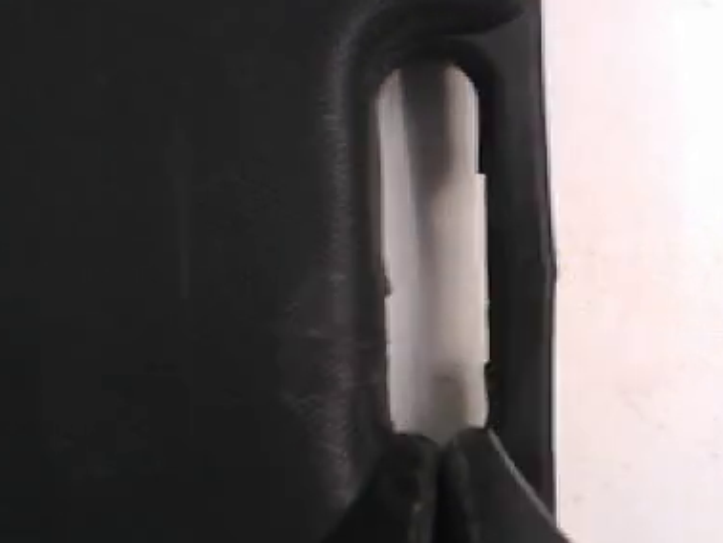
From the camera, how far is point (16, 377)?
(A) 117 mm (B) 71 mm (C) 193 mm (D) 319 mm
(C) 193 mm
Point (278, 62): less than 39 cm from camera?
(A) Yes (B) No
(A) Yes
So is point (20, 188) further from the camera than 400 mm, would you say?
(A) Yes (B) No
(B) No
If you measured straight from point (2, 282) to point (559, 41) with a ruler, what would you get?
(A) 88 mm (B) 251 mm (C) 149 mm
(C) 149 mm
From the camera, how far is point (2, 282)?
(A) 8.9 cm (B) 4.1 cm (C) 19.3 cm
(C) 19.3 cm
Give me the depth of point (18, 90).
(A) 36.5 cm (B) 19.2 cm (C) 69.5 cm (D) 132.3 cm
(B) 19.2 cm
